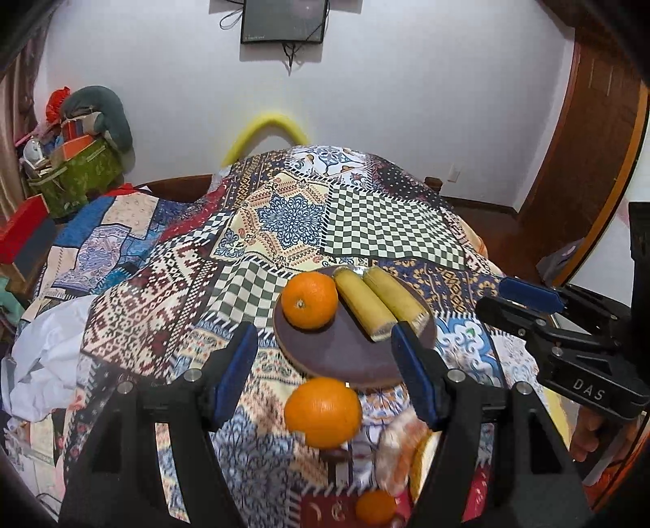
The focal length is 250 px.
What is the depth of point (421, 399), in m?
0.07
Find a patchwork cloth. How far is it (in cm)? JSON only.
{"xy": [287, 213], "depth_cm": 44.3}
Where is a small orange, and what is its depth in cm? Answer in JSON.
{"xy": [310, 297], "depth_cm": 25.7}
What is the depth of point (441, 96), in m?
1.14
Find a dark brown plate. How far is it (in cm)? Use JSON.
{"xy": [339, 351], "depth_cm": 26.2}
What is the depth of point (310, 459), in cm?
17.2
